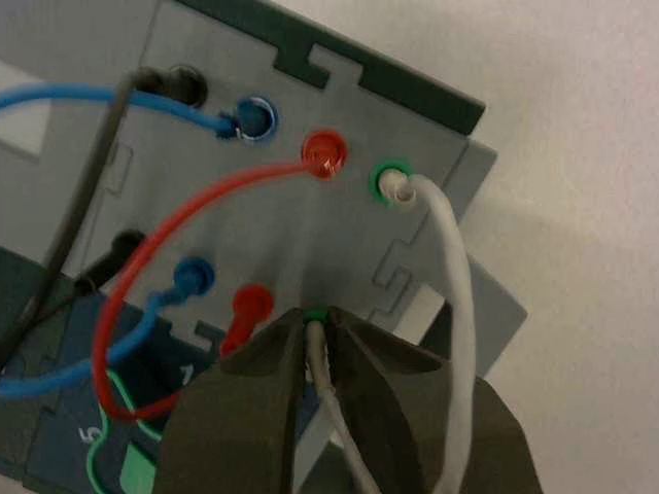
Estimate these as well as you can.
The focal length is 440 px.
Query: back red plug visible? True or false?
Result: true
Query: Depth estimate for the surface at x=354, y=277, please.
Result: about 14.9 centimeters
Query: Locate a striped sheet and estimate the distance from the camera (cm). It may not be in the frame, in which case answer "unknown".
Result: unknown
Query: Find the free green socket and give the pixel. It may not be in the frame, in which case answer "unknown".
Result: unknown
